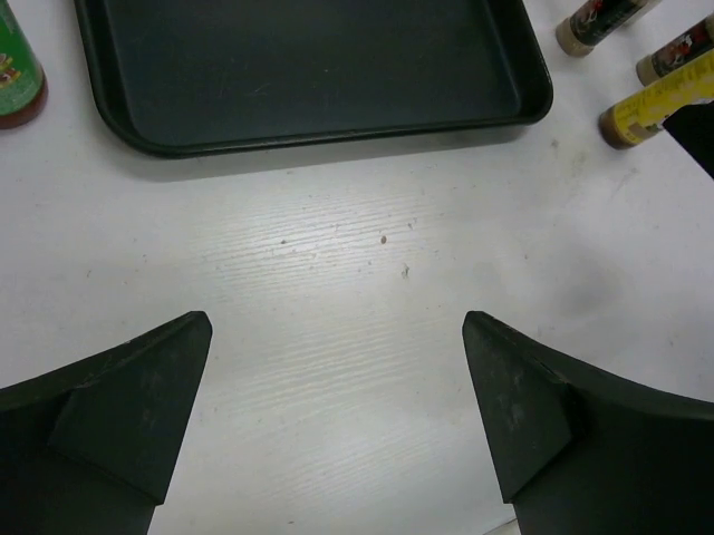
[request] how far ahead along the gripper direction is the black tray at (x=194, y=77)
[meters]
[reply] 0.195
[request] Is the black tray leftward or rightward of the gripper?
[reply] left
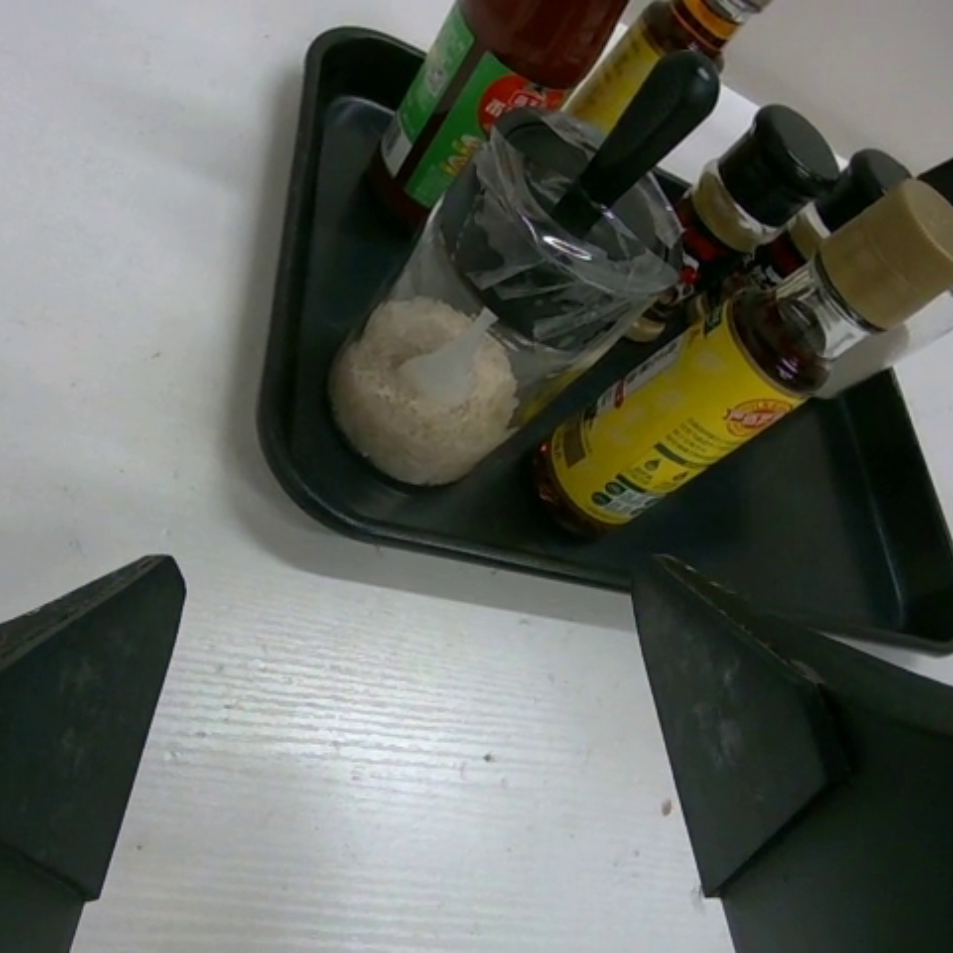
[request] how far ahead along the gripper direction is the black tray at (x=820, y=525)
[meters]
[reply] 0.139
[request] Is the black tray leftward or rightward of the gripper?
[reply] right
